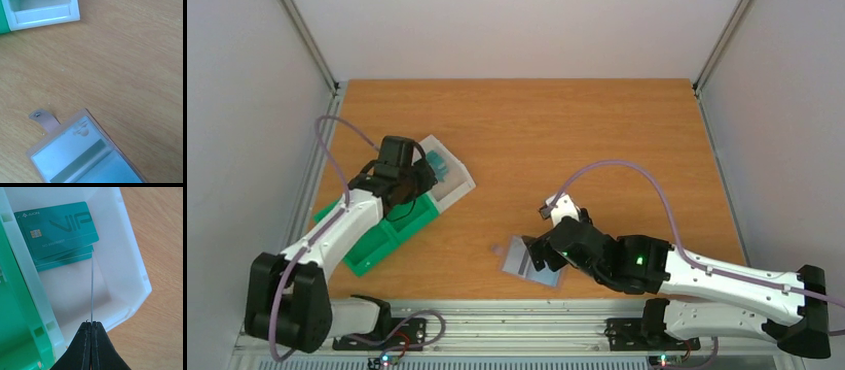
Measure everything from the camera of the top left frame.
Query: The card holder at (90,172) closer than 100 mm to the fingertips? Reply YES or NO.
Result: NO
